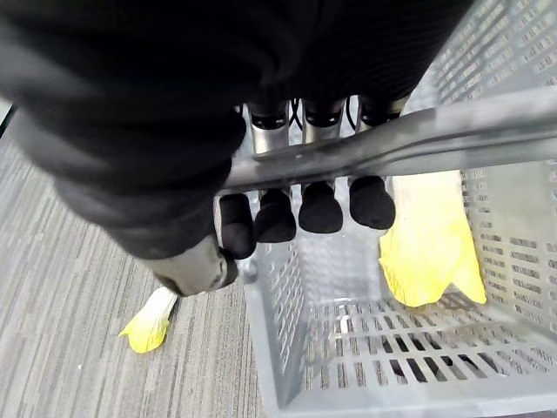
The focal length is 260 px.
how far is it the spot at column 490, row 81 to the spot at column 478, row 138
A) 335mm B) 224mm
B
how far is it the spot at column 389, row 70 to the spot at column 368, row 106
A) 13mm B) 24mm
B
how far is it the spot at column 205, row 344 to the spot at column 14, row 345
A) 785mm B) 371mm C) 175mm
A
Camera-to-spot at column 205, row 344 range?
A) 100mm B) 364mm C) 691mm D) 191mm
C
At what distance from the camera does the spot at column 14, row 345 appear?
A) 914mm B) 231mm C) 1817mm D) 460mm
A
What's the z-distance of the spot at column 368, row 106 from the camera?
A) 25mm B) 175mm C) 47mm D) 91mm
D
